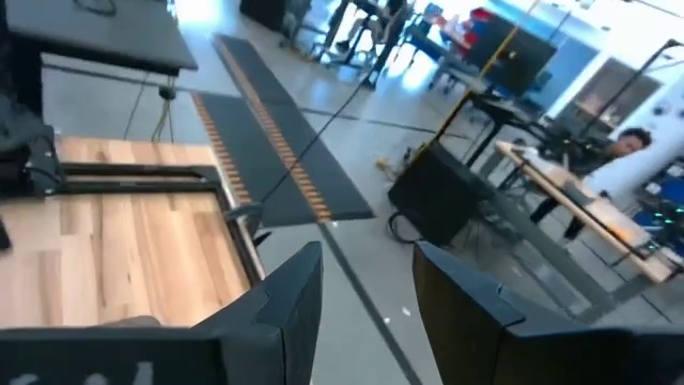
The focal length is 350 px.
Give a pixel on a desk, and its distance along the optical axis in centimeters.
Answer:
(583, 209), 220.0 centimeters

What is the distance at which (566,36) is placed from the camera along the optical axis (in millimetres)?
4565

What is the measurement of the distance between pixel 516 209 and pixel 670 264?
936mm

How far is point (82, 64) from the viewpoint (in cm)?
246.7

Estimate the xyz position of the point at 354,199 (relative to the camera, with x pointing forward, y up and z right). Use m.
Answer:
(2.811, -0.031, 0.123)

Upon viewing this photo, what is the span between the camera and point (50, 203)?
2.083ft

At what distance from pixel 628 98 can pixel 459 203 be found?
3295 millimetres

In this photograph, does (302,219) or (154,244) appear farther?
(302,219)

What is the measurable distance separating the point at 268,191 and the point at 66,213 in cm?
175.4

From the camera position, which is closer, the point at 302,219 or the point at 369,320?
the point at 369,320

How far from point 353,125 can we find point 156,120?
211.8cm

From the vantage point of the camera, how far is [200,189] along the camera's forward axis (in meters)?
0.83

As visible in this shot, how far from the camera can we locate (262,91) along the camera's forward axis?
3.53 m

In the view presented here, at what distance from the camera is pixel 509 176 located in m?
2.80

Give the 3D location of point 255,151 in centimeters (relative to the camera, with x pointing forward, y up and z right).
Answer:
(267.8, 34.1, -63.9)

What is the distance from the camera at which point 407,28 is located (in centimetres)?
522.4

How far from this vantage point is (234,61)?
3.77 metres

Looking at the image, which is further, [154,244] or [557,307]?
[557,307]
